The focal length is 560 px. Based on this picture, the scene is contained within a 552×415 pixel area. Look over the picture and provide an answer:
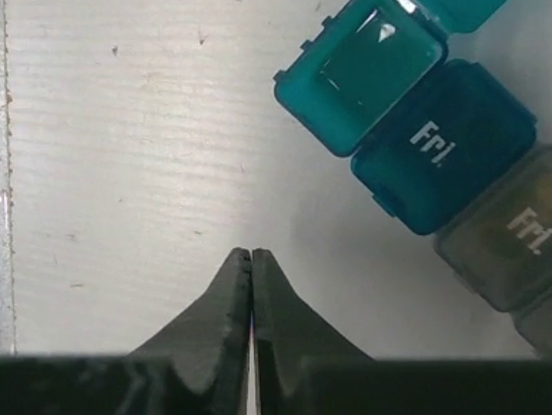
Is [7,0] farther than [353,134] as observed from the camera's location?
Yes

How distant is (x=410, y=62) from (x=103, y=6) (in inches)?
3.83

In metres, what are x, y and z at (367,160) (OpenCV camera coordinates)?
(0.023, -0.012, 0.141)

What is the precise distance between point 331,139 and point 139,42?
0.235 feet

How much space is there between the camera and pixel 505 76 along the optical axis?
0.151m

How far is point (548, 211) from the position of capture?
0.441ft

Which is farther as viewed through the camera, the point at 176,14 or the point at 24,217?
the point at 24,217

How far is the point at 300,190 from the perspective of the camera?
17.1cm

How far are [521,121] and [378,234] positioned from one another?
53 millimetres

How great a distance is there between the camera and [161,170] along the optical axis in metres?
0.179

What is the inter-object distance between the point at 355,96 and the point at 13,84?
0.117 meters

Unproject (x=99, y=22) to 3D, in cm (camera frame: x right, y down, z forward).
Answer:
(-5.6, -5.8, 17.1)

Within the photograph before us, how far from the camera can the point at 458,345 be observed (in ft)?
0.561

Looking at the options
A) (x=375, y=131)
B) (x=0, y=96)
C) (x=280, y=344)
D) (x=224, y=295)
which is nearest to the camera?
(x=280, y=344)

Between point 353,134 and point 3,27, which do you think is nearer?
point 353,134

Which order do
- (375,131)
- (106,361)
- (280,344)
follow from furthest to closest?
1. (375,131)
2. (280,344)
3. (106,361)

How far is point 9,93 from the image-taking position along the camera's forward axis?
0.183m

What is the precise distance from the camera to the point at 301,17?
0.519ft

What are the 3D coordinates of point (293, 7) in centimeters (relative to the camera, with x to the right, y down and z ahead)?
(0.5, -5.7, 15.8)

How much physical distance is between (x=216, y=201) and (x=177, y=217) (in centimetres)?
1.5

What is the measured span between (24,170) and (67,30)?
51mm

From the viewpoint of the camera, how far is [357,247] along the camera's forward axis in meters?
0.171

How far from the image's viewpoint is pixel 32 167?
0.188 meters
